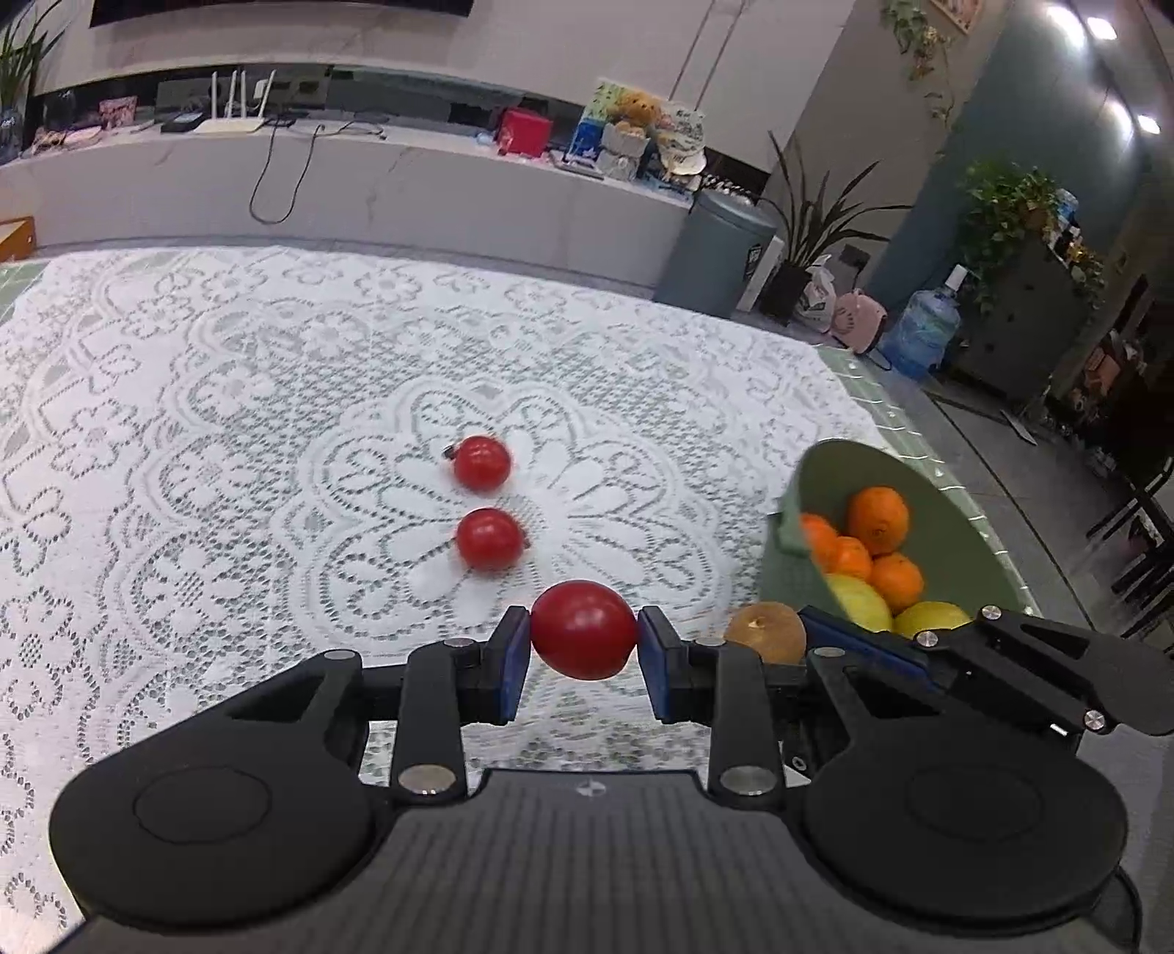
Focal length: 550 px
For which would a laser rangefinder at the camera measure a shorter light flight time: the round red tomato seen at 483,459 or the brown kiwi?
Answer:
the brown kiwi
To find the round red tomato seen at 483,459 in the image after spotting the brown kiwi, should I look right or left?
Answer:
left
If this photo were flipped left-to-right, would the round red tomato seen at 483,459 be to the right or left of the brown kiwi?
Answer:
right
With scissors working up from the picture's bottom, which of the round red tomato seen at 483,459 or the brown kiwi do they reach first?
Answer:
the brown kiwi
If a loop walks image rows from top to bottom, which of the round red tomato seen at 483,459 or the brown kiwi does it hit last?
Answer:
the brown kiwi
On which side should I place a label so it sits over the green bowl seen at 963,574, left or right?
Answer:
right
